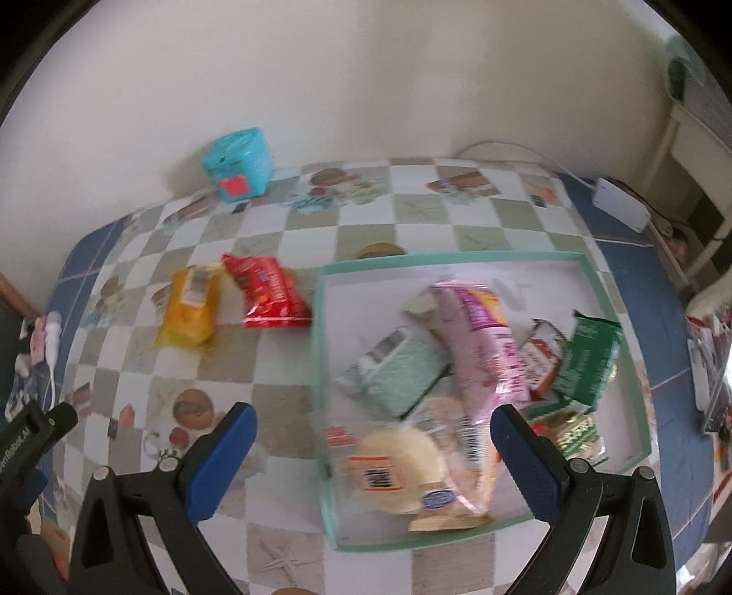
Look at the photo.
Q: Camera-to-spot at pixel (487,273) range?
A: Somewhere near 10.4 in.
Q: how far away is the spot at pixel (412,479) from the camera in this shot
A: Roughly 5.4 in.
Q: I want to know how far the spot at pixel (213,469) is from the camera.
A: Its depth is about 2.7 in.
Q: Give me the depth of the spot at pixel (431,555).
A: I'd say 6.1 in.
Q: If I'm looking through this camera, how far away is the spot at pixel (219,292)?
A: The camera is 10.9 in from the spot at pixel (219,292).
